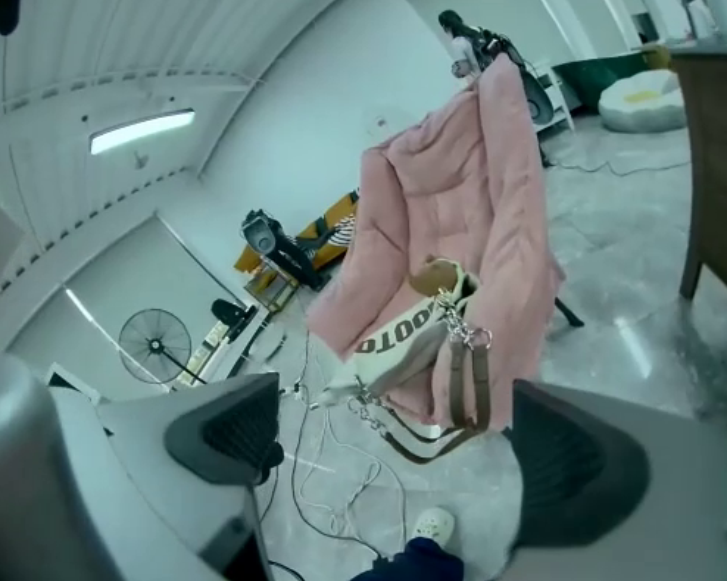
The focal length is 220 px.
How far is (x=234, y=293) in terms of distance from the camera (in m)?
3.519

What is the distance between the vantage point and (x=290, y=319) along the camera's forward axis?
2.878m

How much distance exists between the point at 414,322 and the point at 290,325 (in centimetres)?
249.2

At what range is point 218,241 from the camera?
3.368 metres

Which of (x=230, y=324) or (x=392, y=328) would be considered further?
(x=230, y=324)

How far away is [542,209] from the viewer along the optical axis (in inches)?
10.42

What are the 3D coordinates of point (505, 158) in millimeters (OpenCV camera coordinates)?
(259, -245, 320)

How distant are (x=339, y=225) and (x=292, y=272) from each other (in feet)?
2.843

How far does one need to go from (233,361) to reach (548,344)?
346.3 cm

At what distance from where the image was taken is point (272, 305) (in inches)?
137.57

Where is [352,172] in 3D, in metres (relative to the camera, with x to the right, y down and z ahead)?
(-0.169, -1.539, 2.697)

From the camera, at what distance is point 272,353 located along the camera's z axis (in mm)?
2401

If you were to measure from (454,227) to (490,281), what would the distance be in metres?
0.378

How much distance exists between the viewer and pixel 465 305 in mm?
308

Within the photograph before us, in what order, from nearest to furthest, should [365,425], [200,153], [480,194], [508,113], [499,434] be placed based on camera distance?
[508,113]
[480,194]
[499,434]
[365,425]
[200,153]

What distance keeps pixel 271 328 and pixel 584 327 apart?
309.1cm

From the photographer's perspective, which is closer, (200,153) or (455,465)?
(455,465)

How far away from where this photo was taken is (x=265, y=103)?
7.592 feet

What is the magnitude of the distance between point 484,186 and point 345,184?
269.1cm

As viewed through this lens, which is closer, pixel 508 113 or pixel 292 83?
pixel 508 113

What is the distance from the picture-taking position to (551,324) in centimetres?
67.0

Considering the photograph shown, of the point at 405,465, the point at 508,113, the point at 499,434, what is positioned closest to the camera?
the point at 508,113

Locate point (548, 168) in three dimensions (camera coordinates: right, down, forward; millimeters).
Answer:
(1480, -983, 1285)
